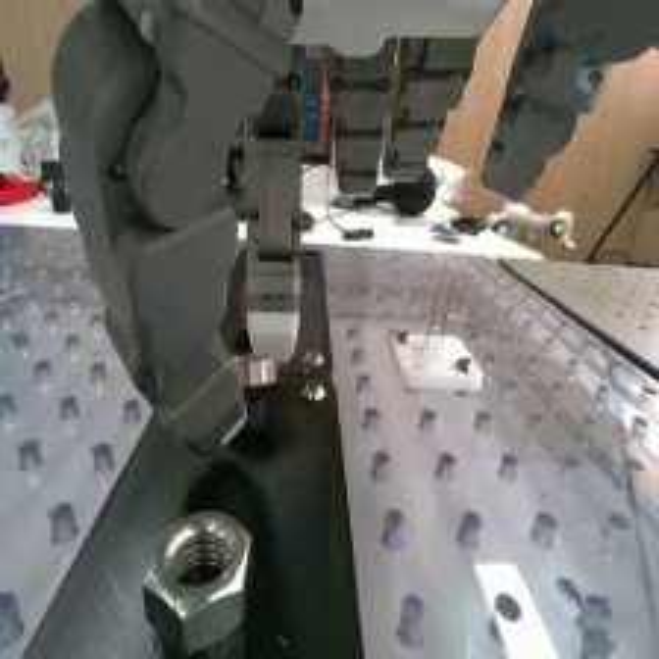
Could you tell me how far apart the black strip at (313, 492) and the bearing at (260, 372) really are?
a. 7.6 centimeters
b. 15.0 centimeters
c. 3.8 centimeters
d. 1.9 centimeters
c.
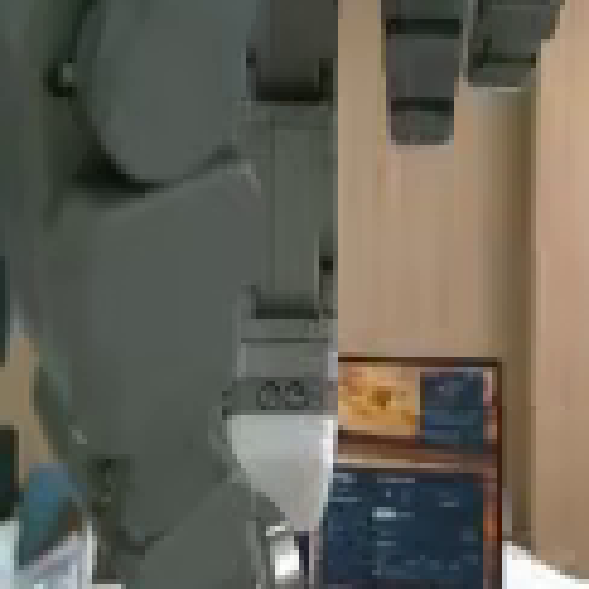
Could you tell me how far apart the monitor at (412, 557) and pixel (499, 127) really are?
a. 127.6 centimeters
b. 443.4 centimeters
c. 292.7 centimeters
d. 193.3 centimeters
d.
